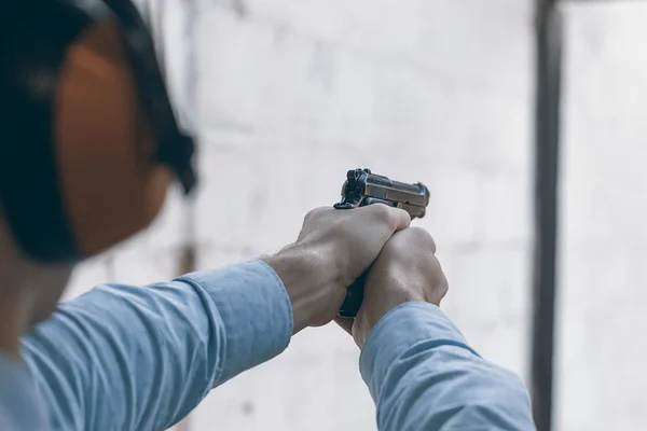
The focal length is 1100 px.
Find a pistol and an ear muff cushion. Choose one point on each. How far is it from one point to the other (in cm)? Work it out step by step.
Pistol: pixel (377, 194), depth ≈ 89.6 cm
Ear muff cushion: pixel (105, 144), depth ≈ 54.9 cm
Offset across the image ≈ 15.4 cm
Depth offset = 89.6 - 54.9 = 34.7 cm
Distance = sqrt(offset across the image^2 + depth offset^2) = sqrt(15.4^2 + 34.7^2) = 38.0 cm
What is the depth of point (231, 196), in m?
1.126
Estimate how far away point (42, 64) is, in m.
0.534
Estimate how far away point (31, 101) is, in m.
0.531
